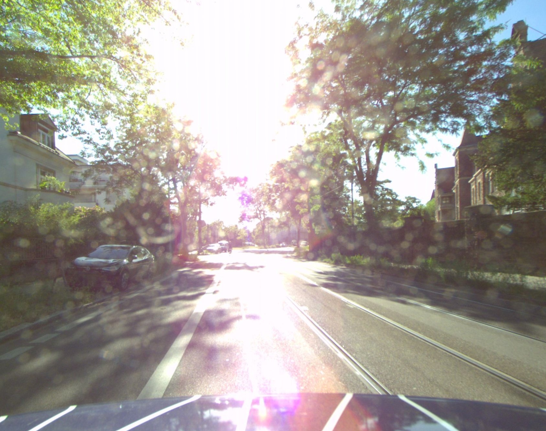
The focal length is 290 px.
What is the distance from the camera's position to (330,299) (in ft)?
27.7

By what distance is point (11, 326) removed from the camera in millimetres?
5204

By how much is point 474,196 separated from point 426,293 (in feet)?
174

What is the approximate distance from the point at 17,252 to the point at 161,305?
25.0 ft

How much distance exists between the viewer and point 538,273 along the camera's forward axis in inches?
424

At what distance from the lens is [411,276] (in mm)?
11855

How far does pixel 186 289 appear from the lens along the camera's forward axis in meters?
10.6

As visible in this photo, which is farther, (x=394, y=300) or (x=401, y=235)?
(x=401, y=235)

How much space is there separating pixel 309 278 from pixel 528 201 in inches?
537

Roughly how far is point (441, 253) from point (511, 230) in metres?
3.90

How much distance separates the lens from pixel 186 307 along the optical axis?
24.9 feet

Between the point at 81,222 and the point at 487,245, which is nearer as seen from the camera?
the point at 487,245

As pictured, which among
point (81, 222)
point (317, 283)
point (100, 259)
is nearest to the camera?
point (100, 259)

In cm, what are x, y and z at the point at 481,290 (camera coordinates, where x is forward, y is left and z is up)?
(871, -587, -217)

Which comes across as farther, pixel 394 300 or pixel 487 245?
pixel 487 245

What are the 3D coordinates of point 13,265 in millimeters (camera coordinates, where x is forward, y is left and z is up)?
(9962, 9566, -1822)

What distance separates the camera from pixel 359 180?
15380 millimetres

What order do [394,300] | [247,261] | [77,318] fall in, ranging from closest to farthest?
[77,318] → [394,300] → [247,261]

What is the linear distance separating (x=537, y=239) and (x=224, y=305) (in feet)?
36.0

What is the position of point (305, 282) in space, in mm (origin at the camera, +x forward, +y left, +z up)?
(12034, -1259, -2771)

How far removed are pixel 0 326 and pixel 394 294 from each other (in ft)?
32.8

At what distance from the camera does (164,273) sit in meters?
15.6

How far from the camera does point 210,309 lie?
727 centimetres
